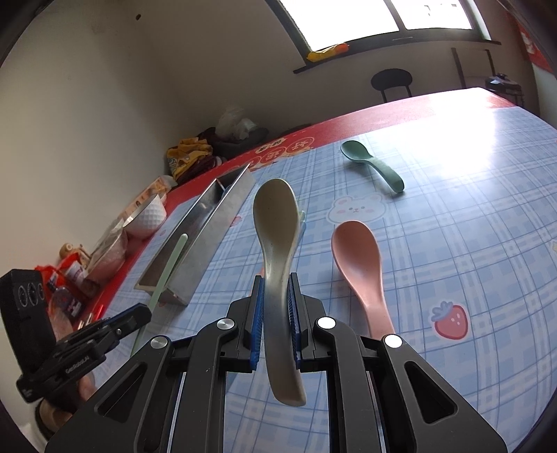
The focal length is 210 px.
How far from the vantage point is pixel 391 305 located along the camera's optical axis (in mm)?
126

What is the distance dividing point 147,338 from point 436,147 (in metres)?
0.468

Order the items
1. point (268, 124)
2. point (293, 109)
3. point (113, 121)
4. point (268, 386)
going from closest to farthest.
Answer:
point (268, 386) → point (113, 121) → point (293, 109) → point (268, 124)

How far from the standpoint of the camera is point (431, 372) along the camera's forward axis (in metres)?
0.044

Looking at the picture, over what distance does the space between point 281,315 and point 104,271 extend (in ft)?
1.876

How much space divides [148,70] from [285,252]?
159.7cm

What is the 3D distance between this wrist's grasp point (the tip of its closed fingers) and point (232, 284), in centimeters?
10.9

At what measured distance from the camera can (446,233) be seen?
13.7 cm

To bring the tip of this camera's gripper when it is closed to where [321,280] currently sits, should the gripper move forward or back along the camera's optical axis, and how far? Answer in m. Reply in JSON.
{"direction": "forward", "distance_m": 0.045}

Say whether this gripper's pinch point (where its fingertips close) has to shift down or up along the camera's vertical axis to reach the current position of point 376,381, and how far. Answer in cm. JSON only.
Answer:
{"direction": "down", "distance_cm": 1.7}

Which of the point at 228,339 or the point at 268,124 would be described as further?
the point at 268,124

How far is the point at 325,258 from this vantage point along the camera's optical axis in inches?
7.45

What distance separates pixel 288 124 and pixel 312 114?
0.543 feet

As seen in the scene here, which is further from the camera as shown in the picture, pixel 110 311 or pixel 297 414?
pixel 110 311

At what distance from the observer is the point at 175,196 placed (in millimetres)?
716

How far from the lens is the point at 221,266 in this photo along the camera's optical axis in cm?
25.9

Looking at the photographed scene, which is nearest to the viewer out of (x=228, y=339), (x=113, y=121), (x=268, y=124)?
(x=228, y=339)

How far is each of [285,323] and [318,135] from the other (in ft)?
1.527

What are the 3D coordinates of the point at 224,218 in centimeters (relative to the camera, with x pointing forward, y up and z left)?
(31.5, 1.9, 7.5)

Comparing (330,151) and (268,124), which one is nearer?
(330,151)

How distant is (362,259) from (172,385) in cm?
14.6

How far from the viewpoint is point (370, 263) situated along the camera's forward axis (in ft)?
0.484

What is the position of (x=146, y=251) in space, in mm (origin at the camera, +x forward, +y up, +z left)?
(460, -49, 312)

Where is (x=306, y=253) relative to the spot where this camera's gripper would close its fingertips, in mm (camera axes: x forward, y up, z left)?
(78, 15, -30)

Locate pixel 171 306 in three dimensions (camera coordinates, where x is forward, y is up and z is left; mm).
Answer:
(248, -98, 136)

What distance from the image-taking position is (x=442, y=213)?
152 mm

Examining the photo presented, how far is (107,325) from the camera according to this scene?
5.24 inches
